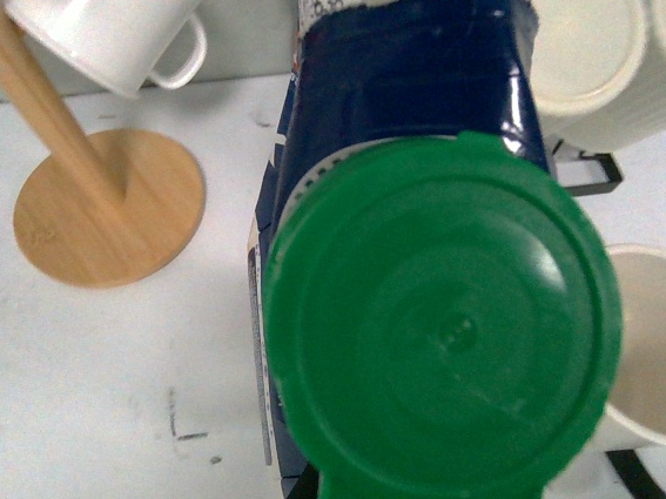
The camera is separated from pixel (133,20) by 8 inches.
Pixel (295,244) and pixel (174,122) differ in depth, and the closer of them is pixel (295,244).
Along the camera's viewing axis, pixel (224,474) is 10 inches out.
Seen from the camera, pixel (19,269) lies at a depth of 12 inches.
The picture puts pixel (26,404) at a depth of 10 inches.
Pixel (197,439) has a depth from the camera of 10 inches.
